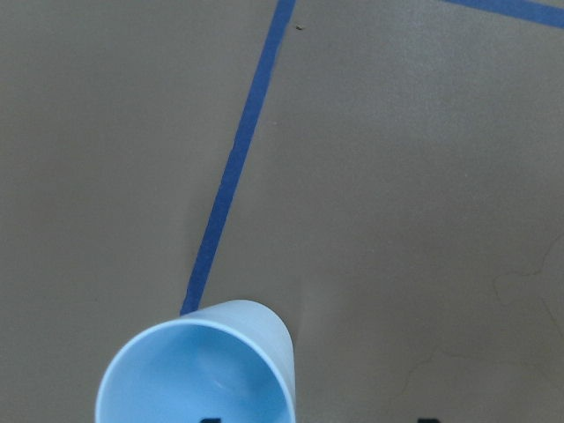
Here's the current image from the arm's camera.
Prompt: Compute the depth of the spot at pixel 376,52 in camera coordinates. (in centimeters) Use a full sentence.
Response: Seen from the camera, the spot at pixel 376,52 lies at a depth of 21.6cm.

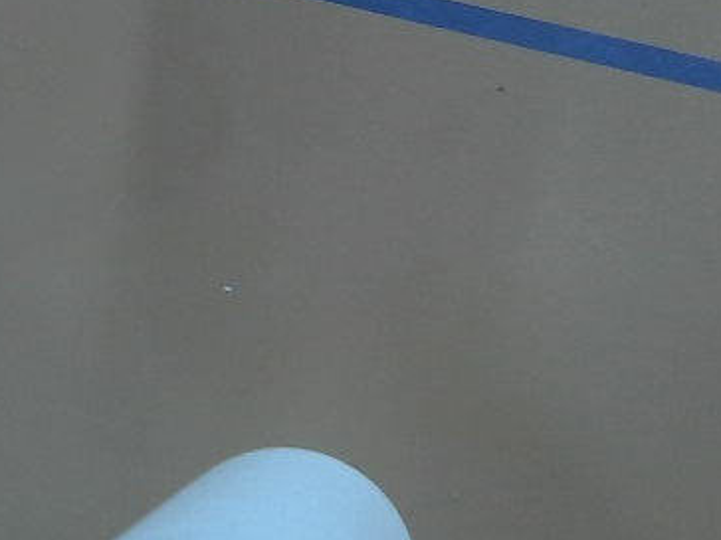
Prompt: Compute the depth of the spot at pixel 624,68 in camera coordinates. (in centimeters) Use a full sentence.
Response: Seen from the camera, the spot at pixel 624,68 lies at a depth of 30.8cm.

